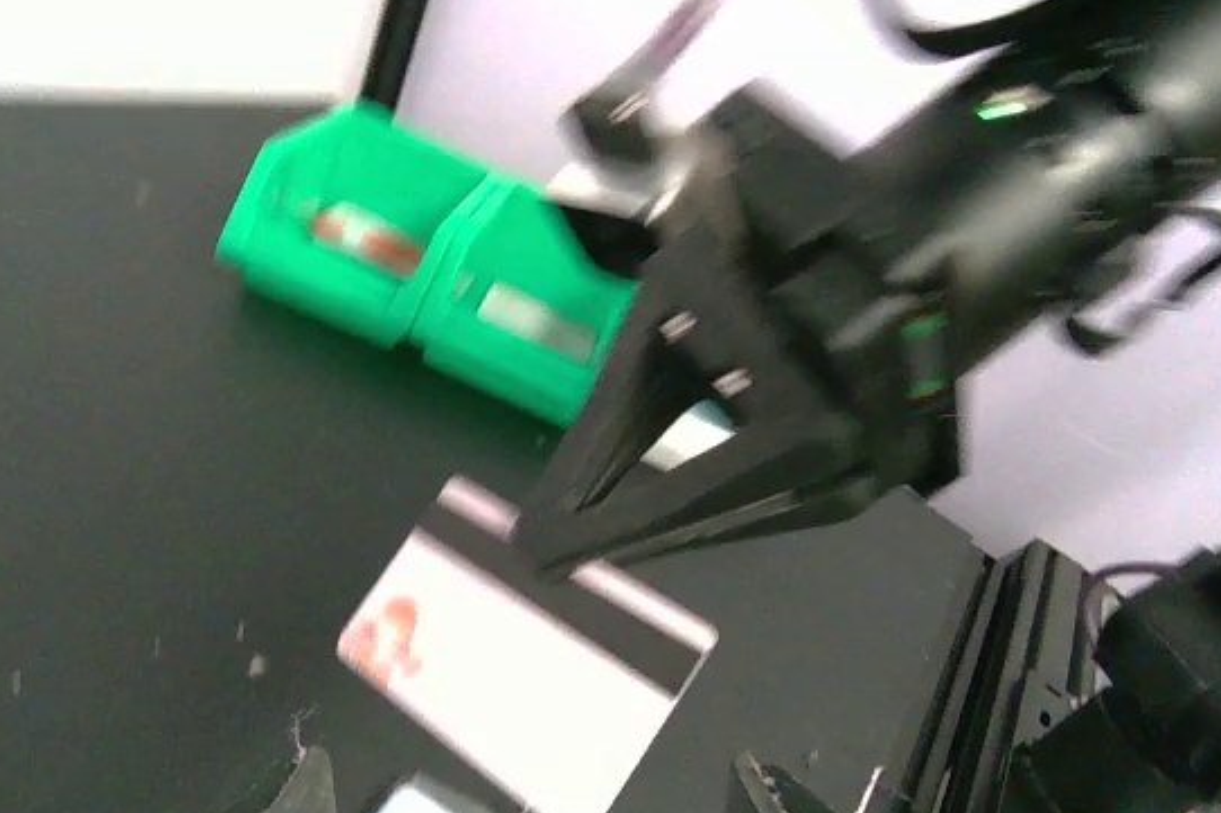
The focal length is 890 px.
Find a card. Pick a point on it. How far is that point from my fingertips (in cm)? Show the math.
Where the fingertips would meet: pixel (530, 811), depth ≈ 9.6 cm
Card: pixel (550, 683), depth ≈ 20.3 cm
Forward = object depth - fingertip depth = 20.3 - 9.6 = 10.7 cm
Right of the fingertips ≈ 0.5 cm
Down from the fingertips ≈ 0.8 cm
Distance = √(forward² + right² + down²) = √(10.7² + 0.5² + 0.8²) = 10.7 cm
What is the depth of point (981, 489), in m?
0.712
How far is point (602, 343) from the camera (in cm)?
59.1
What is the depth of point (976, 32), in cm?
19.5
